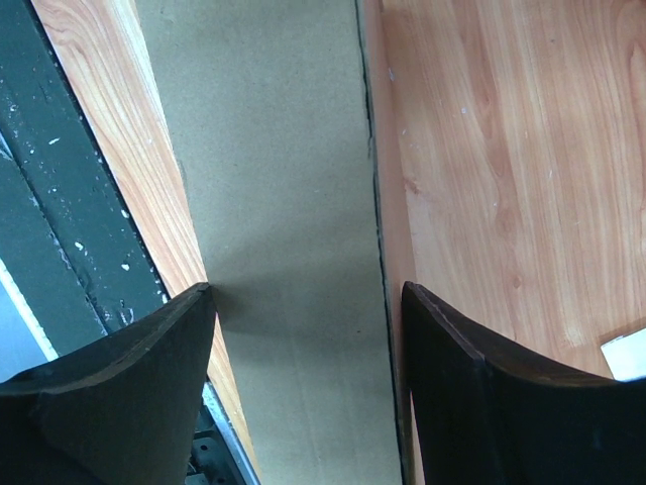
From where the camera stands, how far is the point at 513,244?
31.7cm

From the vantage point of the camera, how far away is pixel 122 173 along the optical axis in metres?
0.314

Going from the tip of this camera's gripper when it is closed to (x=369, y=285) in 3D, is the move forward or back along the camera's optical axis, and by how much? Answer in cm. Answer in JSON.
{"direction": "back", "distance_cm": 3.4}

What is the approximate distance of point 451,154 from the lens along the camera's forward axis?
0.978 ft

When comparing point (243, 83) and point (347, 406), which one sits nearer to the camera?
point (243, 83)

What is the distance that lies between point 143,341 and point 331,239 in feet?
0.164

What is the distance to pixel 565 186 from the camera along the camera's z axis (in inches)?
11.88

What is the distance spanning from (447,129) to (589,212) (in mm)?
117

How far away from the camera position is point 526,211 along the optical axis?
0.309m

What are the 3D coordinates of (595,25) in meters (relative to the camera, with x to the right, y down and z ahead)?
(0.166, -0.132, 0.268)

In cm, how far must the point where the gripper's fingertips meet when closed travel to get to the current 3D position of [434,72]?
20.2

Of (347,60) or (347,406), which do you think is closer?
(347,60)

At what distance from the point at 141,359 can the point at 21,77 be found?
30.7 cm

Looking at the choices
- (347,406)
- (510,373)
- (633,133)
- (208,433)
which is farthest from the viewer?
(208,433)

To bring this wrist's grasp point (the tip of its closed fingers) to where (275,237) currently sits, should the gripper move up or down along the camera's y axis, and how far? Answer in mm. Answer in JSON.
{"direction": "up", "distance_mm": 18}

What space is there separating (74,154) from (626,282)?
16.34 inches

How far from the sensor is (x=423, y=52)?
0.911 feet

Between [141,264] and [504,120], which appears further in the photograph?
[141,264]

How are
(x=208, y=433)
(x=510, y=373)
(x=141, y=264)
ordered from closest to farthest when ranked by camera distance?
1. (x=510, y=373)
2. (x=141, y=264)
3. (x=208, y=433)

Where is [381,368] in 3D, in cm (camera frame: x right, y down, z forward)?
(1.6, 3.6, 12.4)

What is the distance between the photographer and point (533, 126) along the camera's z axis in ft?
0.950

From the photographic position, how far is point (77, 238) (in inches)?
12.99

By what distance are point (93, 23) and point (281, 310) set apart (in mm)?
270

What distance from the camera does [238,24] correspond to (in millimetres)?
96

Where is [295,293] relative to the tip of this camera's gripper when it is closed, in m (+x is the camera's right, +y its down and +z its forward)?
(0.004, -0.003, -0.031)

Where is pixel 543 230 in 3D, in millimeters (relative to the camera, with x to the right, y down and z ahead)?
(156, -8, 313)

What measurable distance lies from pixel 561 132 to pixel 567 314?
5.39 inches
